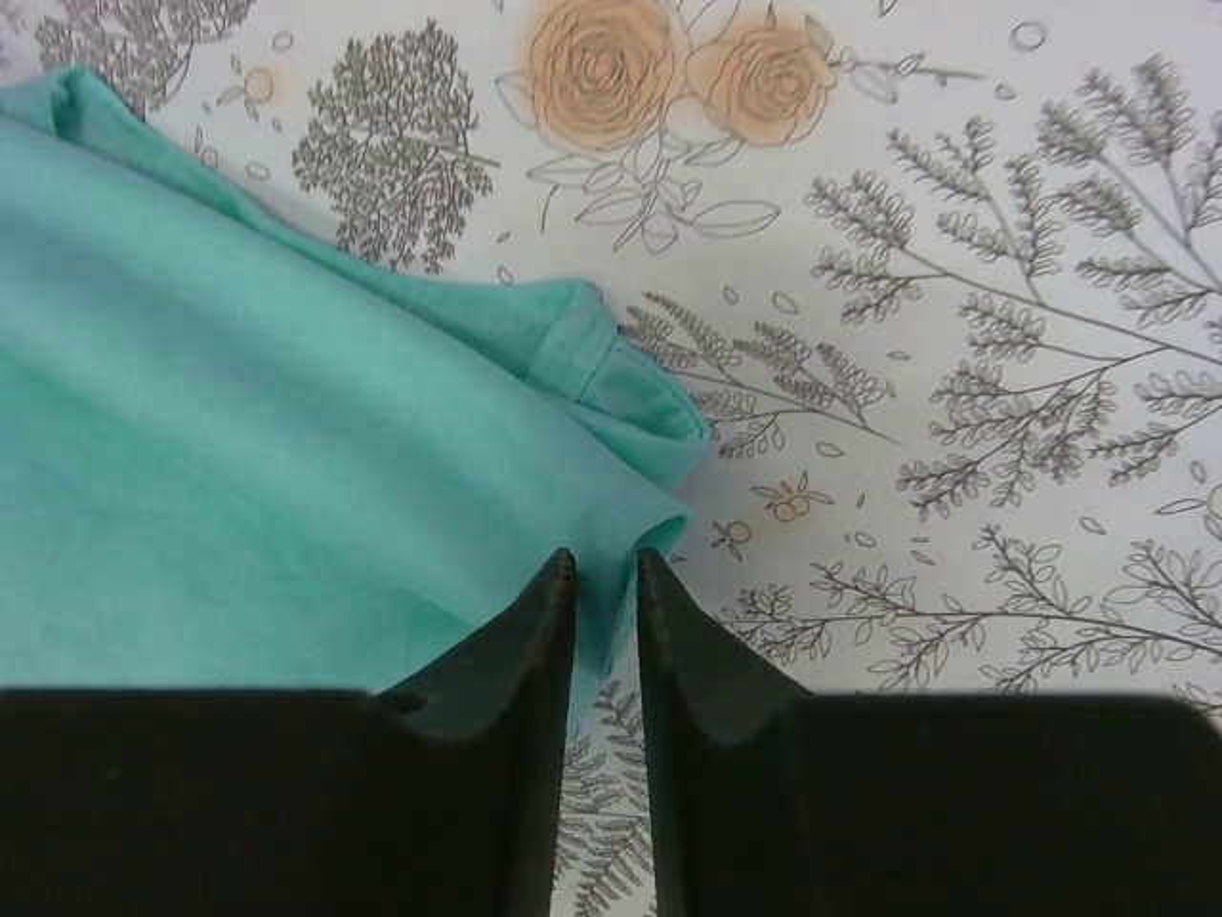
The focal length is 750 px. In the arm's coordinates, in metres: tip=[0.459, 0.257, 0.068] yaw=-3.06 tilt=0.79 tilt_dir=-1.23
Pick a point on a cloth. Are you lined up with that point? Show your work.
Cloth: pixel (291, 459)
Going straight down, the gripper lands at: (610, 558)
Error right in the image ≈ -0.079 m
Error up in the image ≈ 0.017 m
Image right, in the arm's axes = (cos(yaw), sin(yaw)) = (cos(-3.06), sin(-3.06)) = (-0.997, -0.082)
Image up, in the arm's axes = (-sin(yaw), cos(yaw)) = (0.082, -0.997)
Move = error right · image right + error up · image up = -0.079 · (-0.997, -0.082) + 0.017 · (0.082, -0.997) = (0.080, -0.010) m
New position = tip + move = (0.459, 0.257) + (0.080, -0.010) = (0.539, 0.247) m
Distance to move = √(0.080² + (-0.010)²) = 0.081 m
Lined up (within 0.02 m)? 0.081 ≥ 0.02, so no
